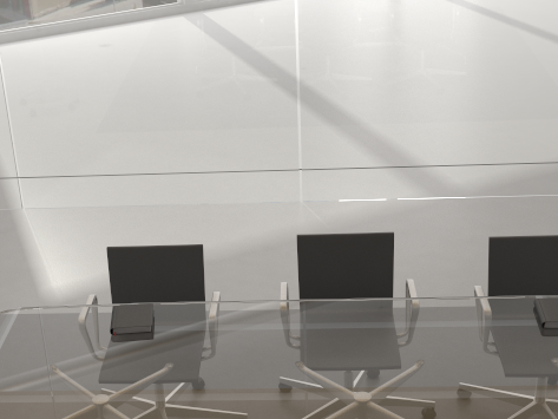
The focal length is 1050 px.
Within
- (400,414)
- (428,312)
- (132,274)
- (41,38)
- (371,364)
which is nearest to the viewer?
(400,414)

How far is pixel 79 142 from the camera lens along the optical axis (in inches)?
269

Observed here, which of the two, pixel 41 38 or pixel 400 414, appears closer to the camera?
pixel 400 414

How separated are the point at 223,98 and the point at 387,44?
1.07 meters

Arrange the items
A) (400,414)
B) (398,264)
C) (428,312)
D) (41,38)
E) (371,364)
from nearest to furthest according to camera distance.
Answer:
1. (400,414)
2. (371,364)
3. (428,312)
4. (398,264)
5. (41,38)

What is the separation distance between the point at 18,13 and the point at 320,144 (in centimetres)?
206

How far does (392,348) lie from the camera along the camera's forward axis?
3813 mm

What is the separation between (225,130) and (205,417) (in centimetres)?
353

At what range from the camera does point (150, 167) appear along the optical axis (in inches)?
271

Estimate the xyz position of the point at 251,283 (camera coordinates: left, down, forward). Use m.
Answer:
(0.15, 0.42, 5.90)

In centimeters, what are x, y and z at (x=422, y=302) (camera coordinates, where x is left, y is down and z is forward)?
(-56, 37, 413)

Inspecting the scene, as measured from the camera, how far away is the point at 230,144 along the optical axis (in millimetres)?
6808

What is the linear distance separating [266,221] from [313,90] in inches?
34.4

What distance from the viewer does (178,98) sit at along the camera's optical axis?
22.0 feet

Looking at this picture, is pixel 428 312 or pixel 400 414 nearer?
pixel 400 414

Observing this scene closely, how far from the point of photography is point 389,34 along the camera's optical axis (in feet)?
21.3

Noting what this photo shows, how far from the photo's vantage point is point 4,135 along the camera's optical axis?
6816 mm

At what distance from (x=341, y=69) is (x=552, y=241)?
2477 mm

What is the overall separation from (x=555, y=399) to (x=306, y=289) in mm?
1410

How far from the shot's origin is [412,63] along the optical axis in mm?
6573

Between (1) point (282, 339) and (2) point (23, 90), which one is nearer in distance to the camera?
(1) point (282, 339)

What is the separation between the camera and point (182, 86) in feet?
21.9

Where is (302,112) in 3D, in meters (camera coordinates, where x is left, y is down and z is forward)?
(-0.15, -0.61, 6.71)
